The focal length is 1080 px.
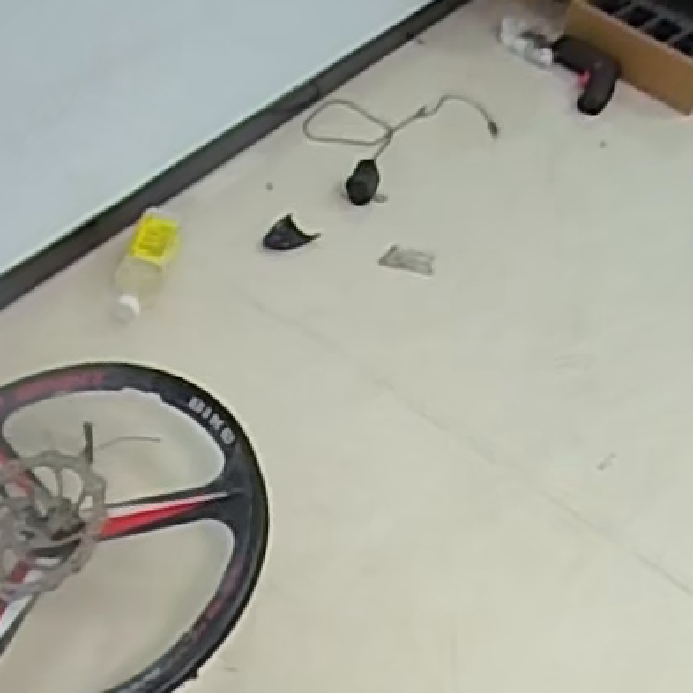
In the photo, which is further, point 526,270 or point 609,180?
point 609,180

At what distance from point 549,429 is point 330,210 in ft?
1.508

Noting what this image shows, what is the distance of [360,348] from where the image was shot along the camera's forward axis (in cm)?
136.0

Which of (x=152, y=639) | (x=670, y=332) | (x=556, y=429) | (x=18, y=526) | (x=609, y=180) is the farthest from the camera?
(x=609, y=180)

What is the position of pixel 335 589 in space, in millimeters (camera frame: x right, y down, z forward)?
(-11, 246, 1084)

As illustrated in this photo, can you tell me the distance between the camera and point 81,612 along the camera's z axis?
1.134 m

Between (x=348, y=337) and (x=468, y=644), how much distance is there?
0.439 metres

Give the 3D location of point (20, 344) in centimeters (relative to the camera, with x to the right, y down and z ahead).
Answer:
(-39.2, -0.2, 128.2)

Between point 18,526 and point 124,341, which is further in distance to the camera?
point 124,341

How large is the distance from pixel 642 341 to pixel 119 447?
64.8cm

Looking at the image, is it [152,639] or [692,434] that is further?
[692,434]

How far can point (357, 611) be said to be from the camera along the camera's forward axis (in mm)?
1073

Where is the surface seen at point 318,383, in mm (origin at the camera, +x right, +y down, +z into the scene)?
(-35, 46, 1327)

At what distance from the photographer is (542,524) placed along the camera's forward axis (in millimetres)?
1164

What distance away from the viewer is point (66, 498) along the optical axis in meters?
1.022

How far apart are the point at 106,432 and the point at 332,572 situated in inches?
12.12

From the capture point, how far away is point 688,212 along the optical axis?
4.955 feet

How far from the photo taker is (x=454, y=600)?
1098 millimetres

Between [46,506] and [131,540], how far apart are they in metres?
0.088

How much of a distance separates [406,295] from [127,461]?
1.372ft

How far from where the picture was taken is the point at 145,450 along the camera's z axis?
3.960 feet

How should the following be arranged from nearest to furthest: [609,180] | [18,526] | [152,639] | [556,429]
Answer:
[18,526]
[152,639]
[556,429]
[609,180]

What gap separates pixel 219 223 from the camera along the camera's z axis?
1461 millimetres
